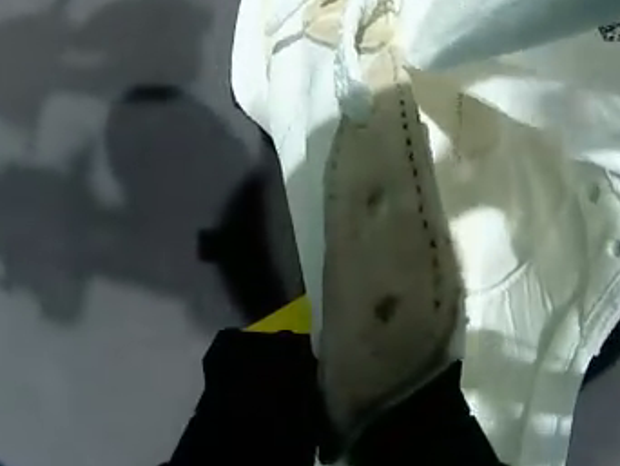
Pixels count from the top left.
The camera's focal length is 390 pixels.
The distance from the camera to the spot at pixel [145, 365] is 0.219 meters.
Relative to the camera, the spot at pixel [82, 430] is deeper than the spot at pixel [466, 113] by 0.061 meters.
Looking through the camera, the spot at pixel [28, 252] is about 0.220 meters away.
